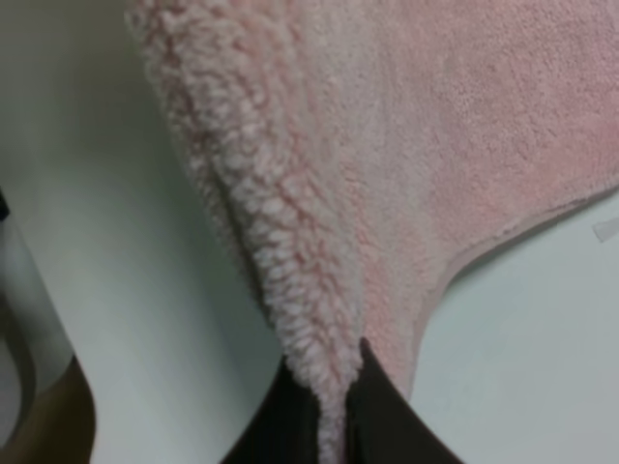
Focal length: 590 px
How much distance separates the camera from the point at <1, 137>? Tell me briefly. Maybe 25.6 cm.
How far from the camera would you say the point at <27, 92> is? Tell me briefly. 25.6 cm, roughly.
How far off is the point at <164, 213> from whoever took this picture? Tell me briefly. Roughly 27.0 cm.
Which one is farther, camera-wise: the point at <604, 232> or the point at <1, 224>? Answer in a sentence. That would be the point at <604, 232>.
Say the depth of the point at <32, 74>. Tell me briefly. Approximately 25.6 cm.
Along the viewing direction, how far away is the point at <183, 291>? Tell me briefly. Looks like 27.4 cm.
